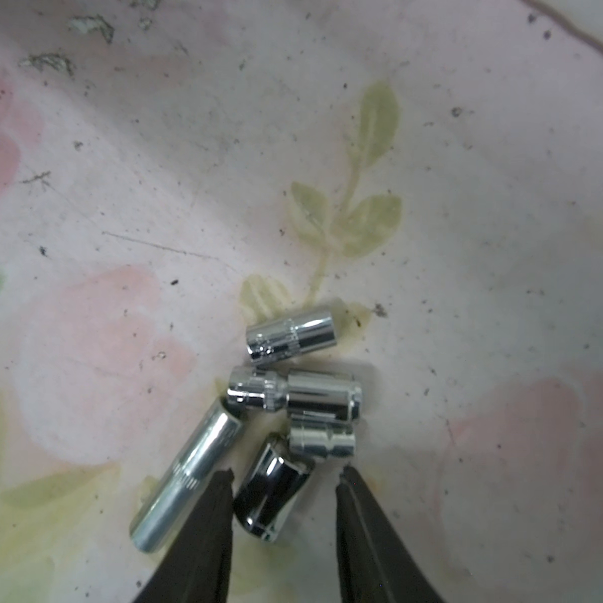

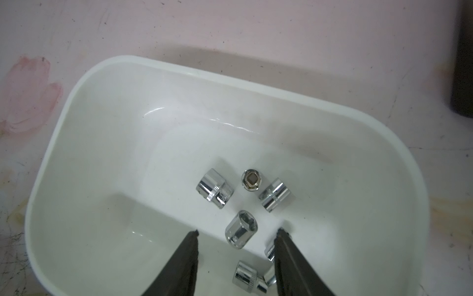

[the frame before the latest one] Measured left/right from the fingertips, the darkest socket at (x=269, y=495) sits 0.4 cm to the left.
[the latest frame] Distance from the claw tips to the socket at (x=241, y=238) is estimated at 6.2 cm.
